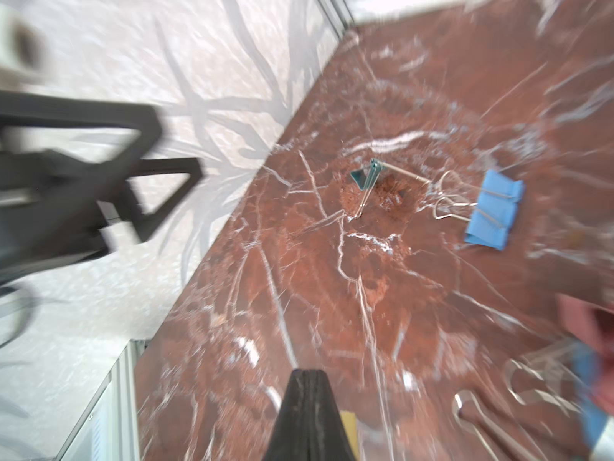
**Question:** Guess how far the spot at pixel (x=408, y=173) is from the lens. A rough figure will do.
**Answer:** 25 centimeters.

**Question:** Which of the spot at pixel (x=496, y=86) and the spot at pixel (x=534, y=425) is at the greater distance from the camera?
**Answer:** The spot at pixel (x=496, y=86).

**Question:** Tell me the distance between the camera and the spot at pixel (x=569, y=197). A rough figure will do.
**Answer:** 18 centimeters.

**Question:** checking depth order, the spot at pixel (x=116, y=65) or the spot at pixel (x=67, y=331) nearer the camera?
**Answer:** The spot at pixel (x=116, y=65).

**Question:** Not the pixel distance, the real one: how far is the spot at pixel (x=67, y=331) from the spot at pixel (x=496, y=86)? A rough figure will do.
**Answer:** 71 centimeters.

